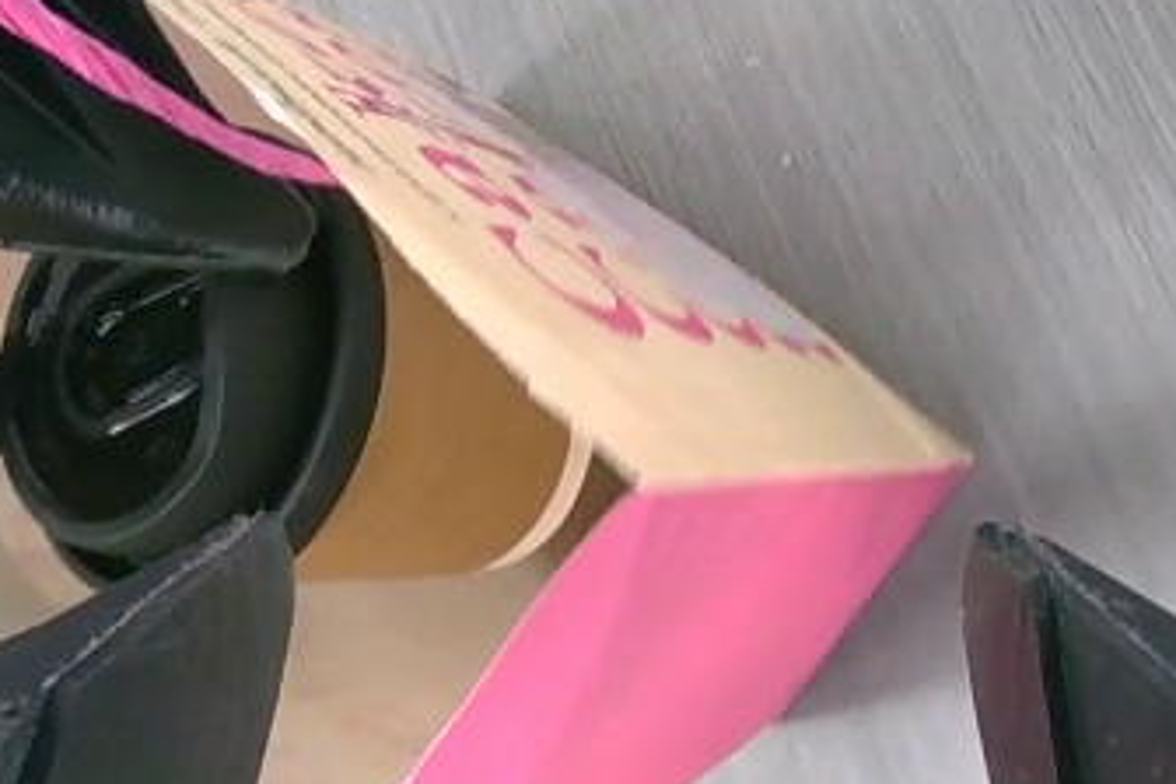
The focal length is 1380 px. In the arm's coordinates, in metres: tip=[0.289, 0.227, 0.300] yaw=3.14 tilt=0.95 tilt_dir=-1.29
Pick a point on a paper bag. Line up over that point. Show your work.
Paper bag: pixel (659, 481)
Spot straight below the gripper: (988, 485)
Error right in the picture ~ -0.008 m
Error up in the picture ~ 0.009 m
Picture right, in the arm's axes = (cos(yaw), sin(yaw)) = (cos(3.14), sin(3.14)) = (-1.000, 0.002)
Picture up, in the arm's axes = (-sin(yaw), cos(yaw)) = (-0.002, -1.000)
Move = error right * picture right + error up * picture up = -0.008 * (-1.000, 0.002) + 0.009 * (-0.002, -1.000) = (0.008, -0.009) m
Target = tip + move = (0.289, 0.227) + (0.008, -0.009) = (0.297, 0.218) m
Length of the move = sqrt(0.008**2 + (-0.009)**2) = 0.012 m
Lined up before the move (within 0.02 m)? 0.012 < 0.02, so yes
